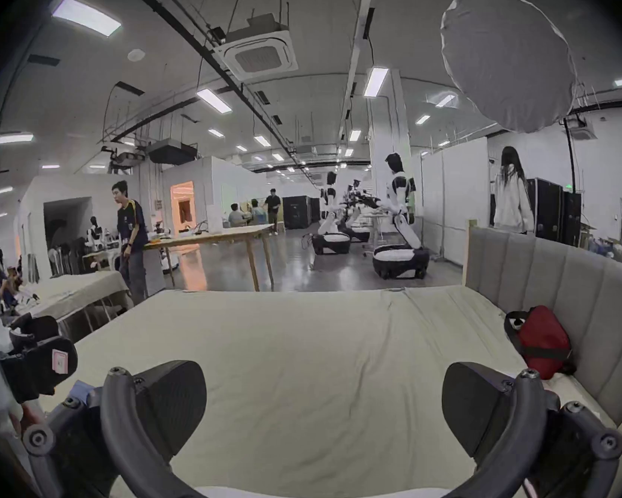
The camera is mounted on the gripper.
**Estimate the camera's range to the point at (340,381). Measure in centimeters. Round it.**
Roughly 49 cm

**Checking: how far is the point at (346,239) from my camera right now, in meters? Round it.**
Roughly 3.87 m

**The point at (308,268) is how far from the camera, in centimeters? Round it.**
Roughly 332 cm

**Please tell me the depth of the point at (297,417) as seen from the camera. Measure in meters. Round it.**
Roughly 0.38 m

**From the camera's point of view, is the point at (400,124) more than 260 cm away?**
Yes

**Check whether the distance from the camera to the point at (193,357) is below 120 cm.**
Yes

